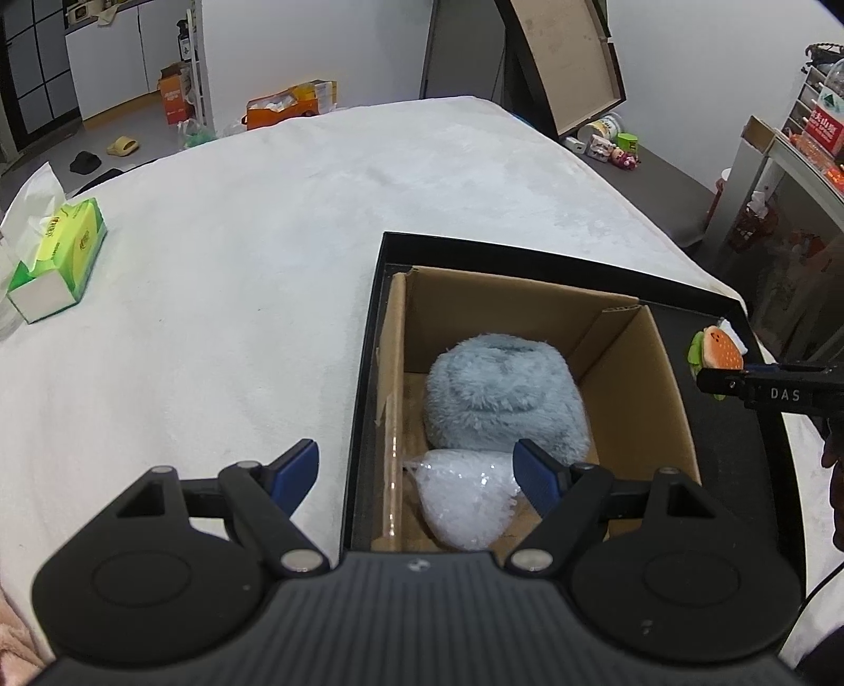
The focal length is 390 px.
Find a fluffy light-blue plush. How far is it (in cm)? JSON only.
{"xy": [496, 389], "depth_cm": 18.9}
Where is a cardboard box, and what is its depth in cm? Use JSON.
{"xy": [607, 339], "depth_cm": 24.2}
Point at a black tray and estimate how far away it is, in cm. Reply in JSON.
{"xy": [745, 463], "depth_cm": 27.0}
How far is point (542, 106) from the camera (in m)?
0.61
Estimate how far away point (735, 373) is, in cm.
20.0
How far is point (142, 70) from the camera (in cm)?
145.4
